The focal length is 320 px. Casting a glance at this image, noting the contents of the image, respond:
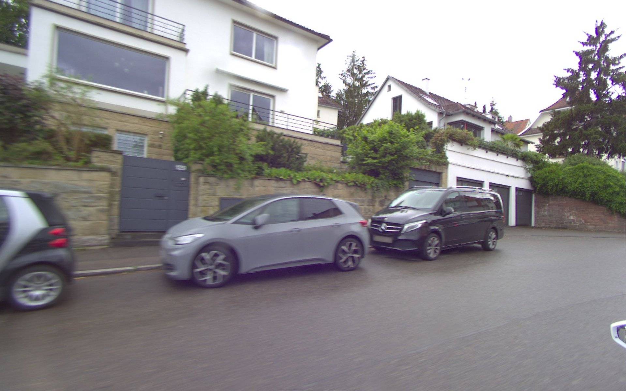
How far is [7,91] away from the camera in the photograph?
856 centimetres

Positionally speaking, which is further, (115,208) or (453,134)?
(453,134)

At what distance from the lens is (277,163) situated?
11769 millimetres

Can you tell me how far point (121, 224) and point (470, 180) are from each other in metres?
16.6

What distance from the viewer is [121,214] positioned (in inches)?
338

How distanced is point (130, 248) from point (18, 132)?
477 centimetres

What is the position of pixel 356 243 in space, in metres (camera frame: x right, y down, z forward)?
(0.87, 0.94, 6.85)

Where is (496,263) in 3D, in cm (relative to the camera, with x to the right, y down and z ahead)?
(426, 149, 757)

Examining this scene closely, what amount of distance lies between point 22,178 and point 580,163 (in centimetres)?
2537

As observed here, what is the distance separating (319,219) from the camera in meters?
6.38

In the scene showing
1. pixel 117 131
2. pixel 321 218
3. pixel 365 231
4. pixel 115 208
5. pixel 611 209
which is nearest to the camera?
pixel 321 218

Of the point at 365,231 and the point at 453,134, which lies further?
the point at 453,134

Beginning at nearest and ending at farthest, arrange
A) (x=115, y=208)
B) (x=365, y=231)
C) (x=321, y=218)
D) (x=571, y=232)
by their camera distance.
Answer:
(x=321, y=218), (x=365, y=231), (x=115, y=208), (x=571, y=232)

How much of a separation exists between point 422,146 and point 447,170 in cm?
188

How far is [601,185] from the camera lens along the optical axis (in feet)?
60.1

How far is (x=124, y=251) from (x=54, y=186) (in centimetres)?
210

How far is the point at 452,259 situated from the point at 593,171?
55.3ft

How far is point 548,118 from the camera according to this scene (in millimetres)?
24950

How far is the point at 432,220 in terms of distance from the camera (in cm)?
808

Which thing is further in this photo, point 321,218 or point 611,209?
point 611,209

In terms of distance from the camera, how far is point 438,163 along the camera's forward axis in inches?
624

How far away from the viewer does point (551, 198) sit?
2071cm

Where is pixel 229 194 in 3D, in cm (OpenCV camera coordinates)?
(-264, -10, 987)
